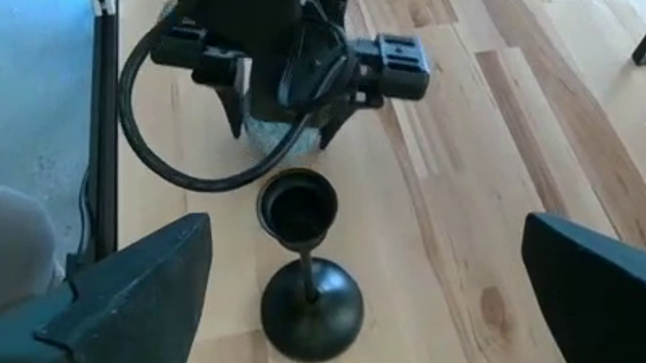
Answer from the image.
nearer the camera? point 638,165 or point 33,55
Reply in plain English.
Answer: That's point 638,165.
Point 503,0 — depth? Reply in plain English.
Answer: The camera is 49.7 centimetres from point 503,0.
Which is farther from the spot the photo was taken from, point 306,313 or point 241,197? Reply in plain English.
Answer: Point 241,197, it's more distant.
